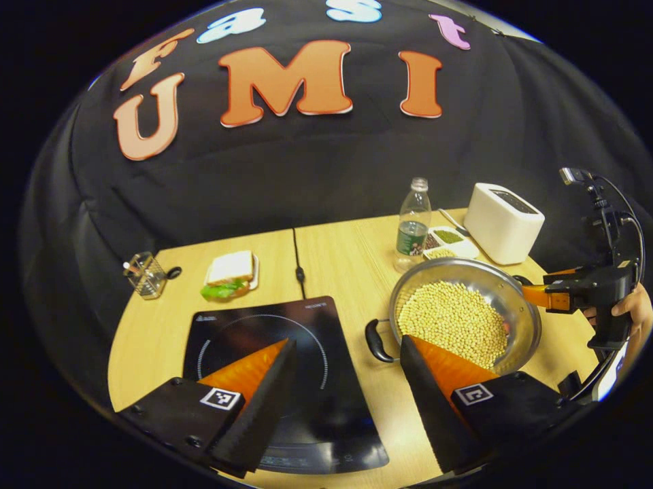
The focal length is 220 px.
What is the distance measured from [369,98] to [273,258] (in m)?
0.524

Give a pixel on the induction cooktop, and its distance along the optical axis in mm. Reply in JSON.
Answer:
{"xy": [271, 333], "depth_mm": 309}

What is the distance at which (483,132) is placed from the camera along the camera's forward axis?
1.618ft

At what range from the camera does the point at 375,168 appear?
0.567 metres

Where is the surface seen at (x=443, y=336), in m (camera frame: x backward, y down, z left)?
(-0.280, 0.167, -0.183)

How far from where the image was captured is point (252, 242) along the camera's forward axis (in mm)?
596

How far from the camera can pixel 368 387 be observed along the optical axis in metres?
0.236

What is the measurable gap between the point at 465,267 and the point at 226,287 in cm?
47.8

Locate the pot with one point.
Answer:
[469,320]

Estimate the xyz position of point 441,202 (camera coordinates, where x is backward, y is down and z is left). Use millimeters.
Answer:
(-690, -172, -409)

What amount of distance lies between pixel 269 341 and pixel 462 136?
0.793 meters

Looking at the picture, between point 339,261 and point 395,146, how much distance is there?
388mm

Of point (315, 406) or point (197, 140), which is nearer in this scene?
point (315, 406)

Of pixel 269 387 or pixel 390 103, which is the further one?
pixel 390 103

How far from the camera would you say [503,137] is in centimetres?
50.3

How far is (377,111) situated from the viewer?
447 millimetres

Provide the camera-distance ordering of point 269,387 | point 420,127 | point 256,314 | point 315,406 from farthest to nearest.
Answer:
point 420,127 > point 256,314 > point 315,406 > point 269,387

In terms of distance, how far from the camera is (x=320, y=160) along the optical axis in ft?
1.730

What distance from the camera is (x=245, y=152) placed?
48.1cm
